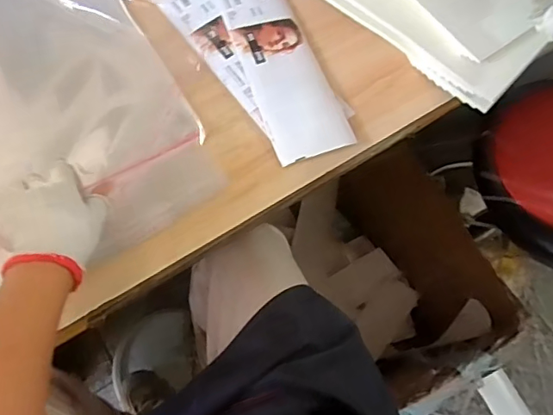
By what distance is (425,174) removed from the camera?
0.986 meters

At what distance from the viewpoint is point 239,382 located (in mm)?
571

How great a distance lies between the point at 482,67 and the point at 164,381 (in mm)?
817

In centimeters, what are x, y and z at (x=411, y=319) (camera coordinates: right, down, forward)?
(31.3, 26.3, 125.9)

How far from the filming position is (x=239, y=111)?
23.55 inches

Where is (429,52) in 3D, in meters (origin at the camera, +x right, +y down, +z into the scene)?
(0.168, -0.173, 0.582)

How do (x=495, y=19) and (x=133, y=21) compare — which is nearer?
(x=495, y=19)

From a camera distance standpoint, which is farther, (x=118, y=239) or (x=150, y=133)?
(x=150, y=133)

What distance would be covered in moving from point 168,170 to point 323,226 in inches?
31.02

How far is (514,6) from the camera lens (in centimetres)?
55.0

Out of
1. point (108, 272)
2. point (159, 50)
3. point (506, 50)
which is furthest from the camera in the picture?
point (159, 50)

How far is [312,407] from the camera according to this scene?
543 millimetres

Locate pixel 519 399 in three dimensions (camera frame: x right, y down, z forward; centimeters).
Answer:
(58.2, 46.3, 133.0)

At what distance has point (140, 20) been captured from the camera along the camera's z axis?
62.5cm

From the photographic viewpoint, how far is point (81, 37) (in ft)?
2.027

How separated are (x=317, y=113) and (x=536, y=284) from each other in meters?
1.101

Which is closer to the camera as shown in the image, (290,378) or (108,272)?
(108,272)

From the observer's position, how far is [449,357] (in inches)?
35.84

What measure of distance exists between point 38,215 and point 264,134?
26.6 cm

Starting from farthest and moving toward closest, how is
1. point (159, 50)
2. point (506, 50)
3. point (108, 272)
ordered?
point (159, 50) → point (506, 50) → point (108, 272)

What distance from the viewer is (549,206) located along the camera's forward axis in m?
0.911

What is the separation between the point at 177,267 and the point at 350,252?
2.591 feet

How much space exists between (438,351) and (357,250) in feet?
1.218
